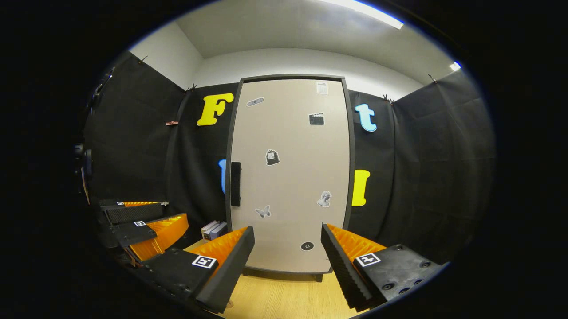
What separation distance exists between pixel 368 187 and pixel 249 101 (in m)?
0.959

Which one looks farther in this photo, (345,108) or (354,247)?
(345,108)

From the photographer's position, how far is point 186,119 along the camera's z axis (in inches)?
35.95

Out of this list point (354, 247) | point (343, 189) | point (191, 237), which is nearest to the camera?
point (354, 247)

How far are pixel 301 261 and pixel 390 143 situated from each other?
1.104 m

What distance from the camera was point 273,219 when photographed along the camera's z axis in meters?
0.363

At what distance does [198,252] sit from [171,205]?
115.3 cm

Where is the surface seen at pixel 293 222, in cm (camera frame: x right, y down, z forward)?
(2.1, 18.3, 35.4)

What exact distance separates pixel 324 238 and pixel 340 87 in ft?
1.477

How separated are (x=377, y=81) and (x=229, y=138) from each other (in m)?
1.502

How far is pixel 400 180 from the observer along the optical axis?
2.636 ft

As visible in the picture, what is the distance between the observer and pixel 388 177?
88.9 cm

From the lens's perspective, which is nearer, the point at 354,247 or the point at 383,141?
the point at 354,247

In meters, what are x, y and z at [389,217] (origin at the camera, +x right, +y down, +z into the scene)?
(0.806, 0.482, 0.809)

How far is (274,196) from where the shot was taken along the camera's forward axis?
0.370 m

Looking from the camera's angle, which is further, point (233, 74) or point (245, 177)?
point (233, 74)

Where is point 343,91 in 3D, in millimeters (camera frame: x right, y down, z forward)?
(178, -248, 362)

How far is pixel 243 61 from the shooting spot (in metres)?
1.016

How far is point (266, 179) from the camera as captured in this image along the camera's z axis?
37.8 centimetres

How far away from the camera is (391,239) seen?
2.295 feet

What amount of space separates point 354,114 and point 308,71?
0.603 metres

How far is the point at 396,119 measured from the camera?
88.5 centimetres

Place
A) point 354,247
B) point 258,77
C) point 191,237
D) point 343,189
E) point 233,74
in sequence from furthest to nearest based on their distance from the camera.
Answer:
point 233,74 → point 191,237 → point 258,77 → point 343,189 → point 354,247
